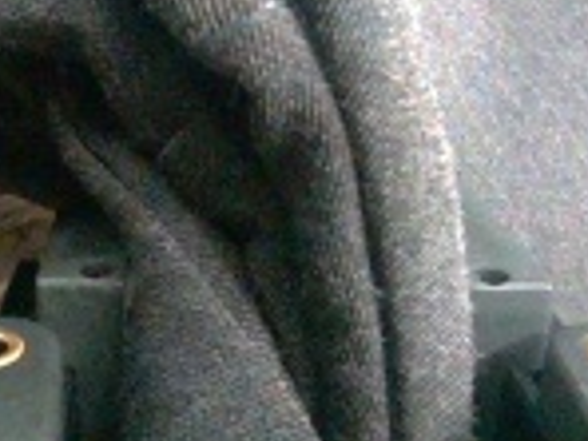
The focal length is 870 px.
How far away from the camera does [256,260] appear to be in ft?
0.262

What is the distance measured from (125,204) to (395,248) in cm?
2.7

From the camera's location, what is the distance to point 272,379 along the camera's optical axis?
75mm

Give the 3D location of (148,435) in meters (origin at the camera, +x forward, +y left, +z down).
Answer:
(0.078, 0.013, 0.019)

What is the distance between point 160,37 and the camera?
0.075 meters

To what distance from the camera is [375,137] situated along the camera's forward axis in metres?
0.071

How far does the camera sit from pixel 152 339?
0.080 meters

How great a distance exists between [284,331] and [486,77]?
9.8 cm

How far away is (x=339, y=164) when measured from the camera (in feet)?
0.235

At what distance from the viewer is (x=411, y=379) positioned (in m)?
0.075

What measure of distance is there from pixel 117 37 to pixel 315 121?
2.0 cm

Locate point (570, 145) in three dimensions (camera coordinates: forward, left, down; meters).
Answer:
(0.166, -0.050, -0.014)

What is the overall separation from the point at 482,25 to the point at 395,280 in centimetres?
10.3

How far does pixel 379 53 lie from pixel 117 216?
31mm

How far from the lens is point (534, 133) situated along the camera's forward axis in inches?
6.38

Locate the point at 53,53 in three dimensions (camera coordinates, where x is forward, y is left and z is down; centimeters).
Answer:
(7.8, 2.2, -1.6)

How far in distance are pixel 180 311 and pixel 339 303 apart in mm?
15

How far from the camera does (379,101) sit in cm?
7.0
